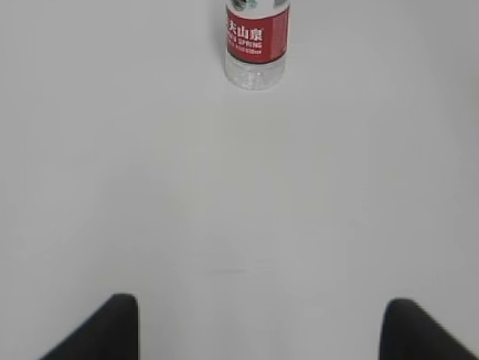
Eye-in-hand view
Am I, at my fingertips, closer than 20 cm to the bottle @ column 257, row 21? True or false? false
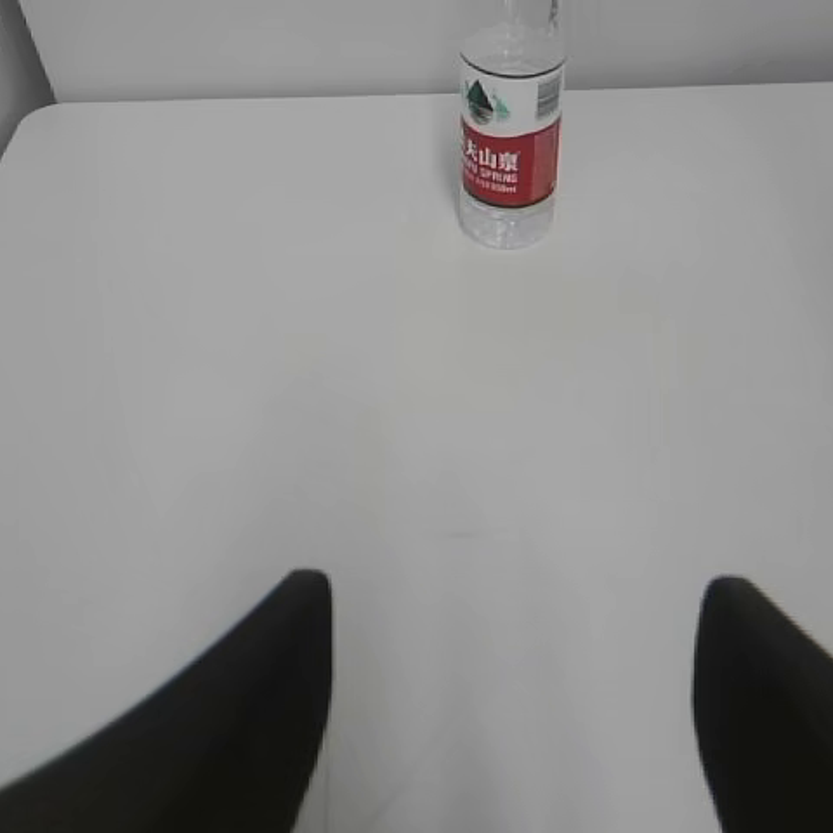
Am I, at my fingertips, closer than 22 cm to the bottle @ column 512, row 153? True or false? false
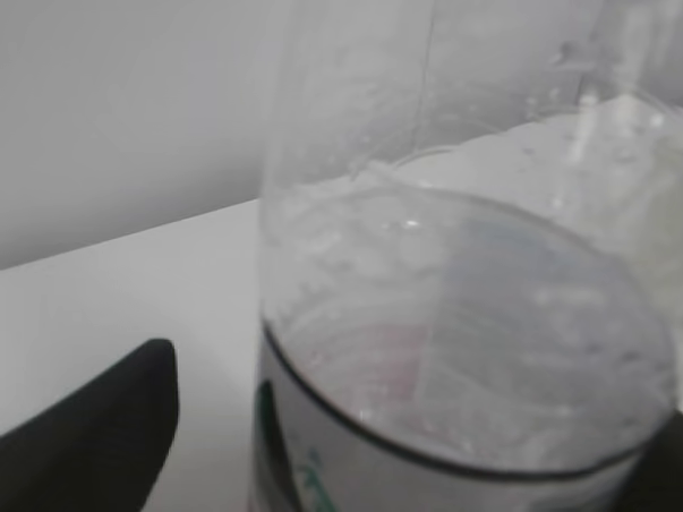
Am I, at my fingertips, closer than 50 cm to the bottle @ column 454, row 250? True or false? true
